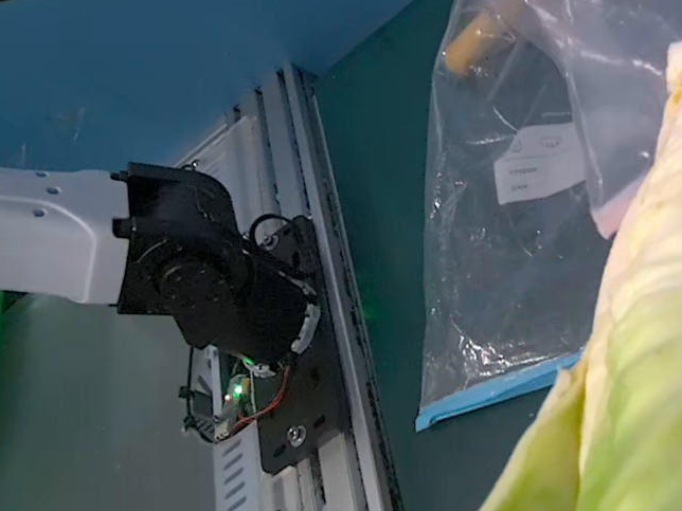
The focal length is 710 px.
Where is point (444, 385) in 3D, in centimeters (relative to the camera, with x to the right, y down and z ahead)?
(6.9, 7.8, 46.0)

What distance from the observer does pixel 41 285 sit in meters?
0.46

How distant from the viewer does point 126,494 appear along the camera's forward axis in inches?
25.17

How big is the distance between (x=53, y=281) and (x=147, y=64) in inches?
15.25

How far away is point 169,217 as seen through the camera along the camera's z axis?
0.48 m

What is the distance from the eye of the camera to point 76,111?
32.65 inches

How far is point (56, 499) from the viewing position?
70.1 centimetres

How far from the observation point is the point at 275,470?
52.4 cm

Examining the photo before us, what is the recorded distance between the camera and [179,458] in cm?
61.4

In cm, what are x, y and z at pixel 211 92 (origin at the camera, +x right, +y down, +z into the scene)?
(-11.9, -15.8, 82.3)

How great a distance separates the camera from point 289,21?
0.78 metres

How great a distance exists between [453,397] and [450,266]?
94mm

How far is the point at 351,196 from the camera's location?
64.0cm

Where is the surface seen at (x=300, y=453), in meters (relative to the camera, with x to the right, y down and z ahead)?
(-0.021, 0.125, 0.515)
